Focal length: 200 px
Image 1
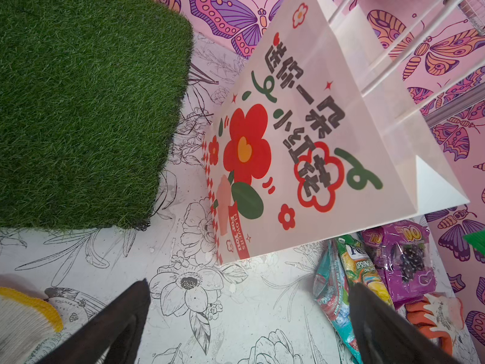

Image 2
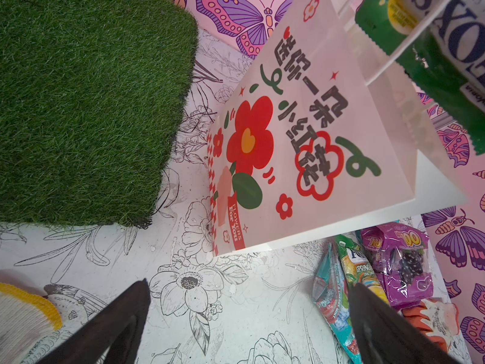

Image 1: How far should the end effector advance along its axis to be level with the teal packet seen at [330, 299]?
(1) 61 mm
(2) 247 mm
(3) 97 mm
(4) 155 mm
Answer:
(4)
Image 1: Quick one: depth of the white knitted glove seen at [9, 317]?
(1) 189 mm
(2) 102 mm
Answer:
(1)
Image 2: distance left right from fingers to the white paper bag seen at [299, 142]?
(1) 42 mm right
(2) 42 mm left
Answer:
(1)
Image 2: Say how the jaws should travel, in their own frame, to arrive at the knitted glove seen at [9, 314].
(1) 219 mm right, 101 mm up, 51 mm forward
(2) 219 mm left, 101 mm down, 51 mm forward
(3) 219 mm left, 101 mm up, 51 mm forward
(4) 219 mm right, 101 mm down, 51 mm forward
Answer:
(2)
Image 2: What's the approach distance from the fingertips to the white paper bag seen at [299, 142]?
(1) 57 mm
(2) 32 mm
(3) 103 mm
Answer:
(3)
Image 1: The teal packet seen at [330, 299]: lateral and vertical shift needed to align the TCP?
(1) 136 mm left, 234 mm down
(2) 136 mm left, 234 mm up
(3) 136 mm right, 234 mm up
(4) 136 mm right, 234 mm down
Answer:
(4)
